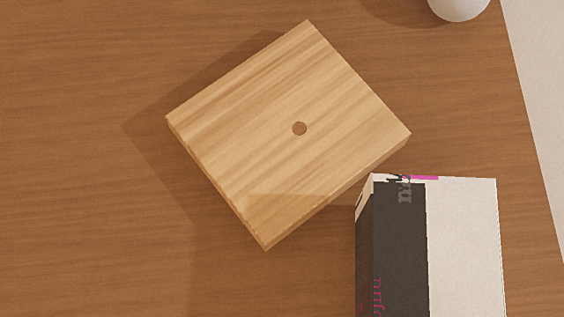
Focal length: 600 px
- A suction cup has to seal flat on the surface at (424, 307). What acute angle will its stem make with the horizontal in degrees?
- 90 deg.
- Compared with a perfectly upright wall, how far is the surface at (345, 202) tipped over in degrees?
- 90 deg.
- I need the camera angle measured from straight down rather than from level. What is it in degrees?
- 19 deg.
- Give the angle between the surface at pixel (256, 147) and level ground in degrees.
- 0 deg.
